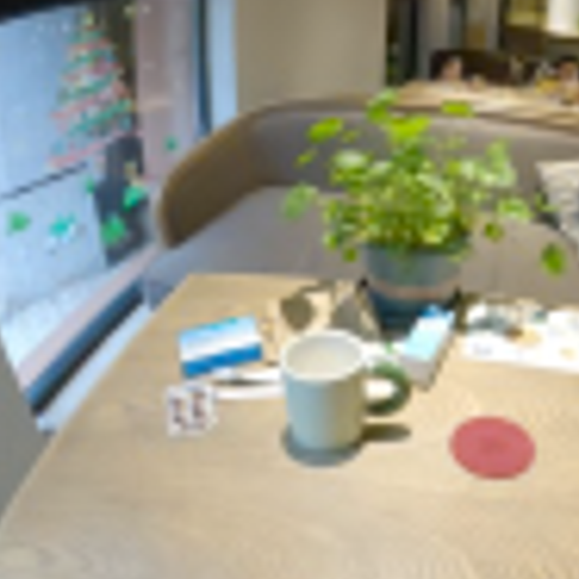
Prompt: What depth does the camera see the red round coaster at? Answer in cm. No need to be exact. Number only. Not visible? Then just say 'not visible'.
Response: 51

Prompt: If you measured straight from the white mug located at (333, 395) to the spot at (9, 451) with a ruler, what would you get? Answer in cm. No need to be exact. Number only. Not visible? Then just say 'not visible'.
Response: 90

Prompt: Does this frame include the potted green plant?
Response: Yes

